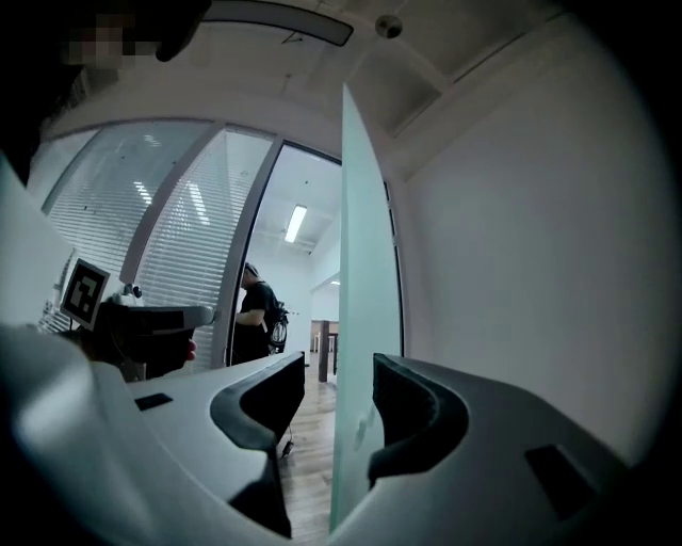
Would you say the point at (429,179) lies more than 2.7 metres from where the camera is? no
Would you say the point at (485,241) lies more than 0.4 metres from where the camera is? yes
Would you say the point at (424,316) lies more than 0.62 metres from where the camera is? yes
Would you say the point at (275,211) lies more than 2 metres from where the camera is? yes
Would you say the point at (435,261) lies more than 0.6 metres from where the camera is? yes
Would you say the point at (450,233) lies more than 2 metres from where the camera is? no
